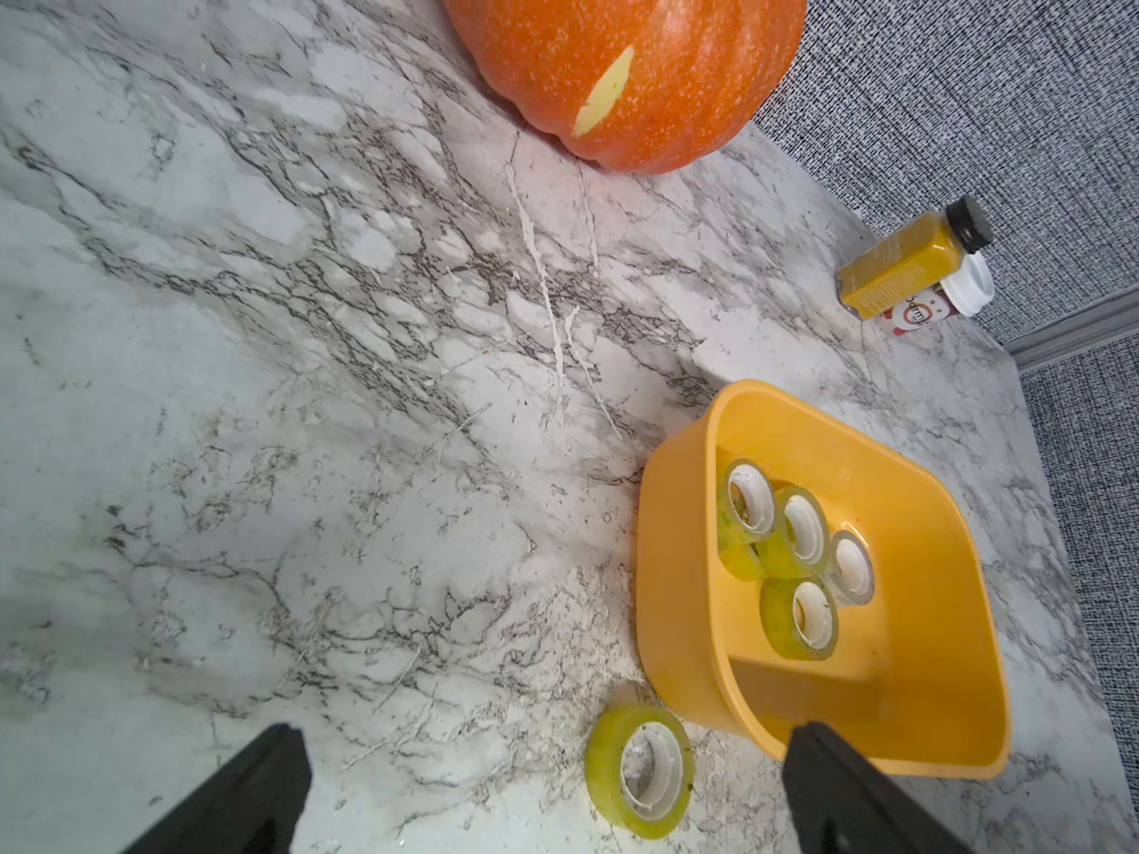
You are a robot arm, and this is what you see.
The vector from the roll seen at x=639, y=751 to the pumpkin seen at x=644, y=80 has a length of 30 centimeters.
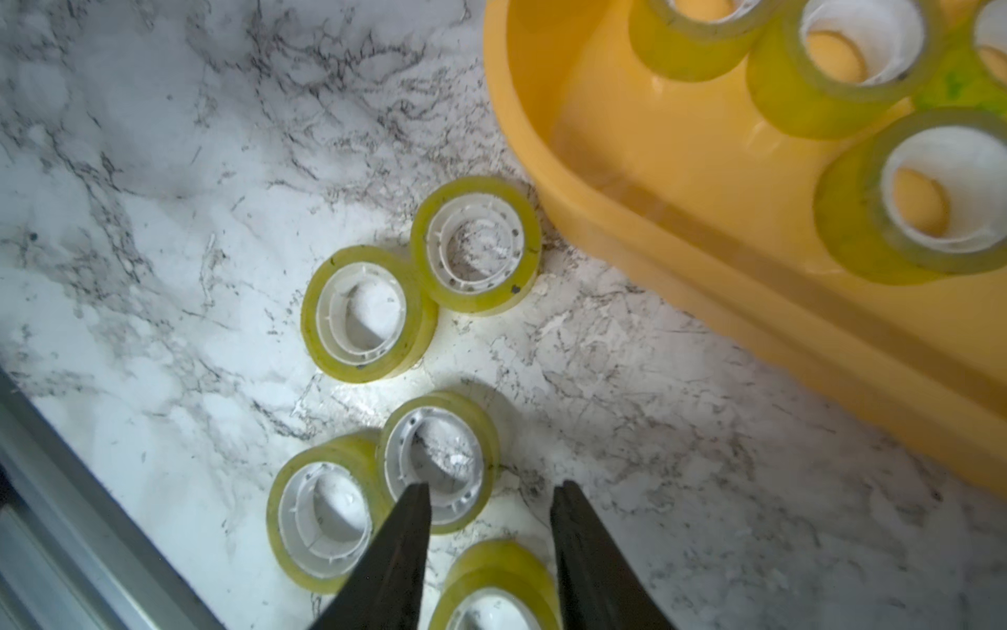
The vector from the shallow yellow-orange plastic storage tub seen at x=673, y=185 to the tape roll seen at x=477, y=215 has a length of 8 centimeters.
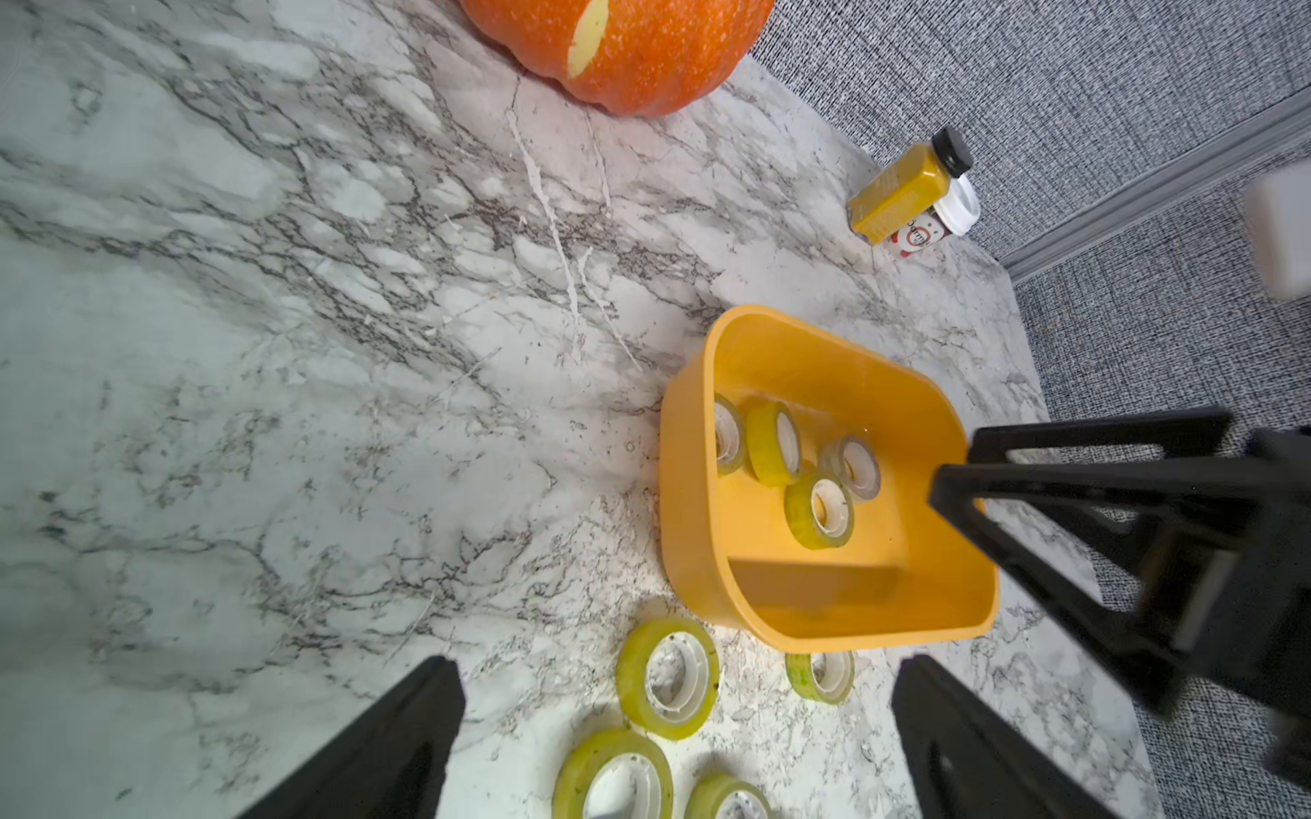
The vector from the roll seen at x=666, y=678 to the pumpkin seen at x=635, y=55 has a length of 30 centimeters.
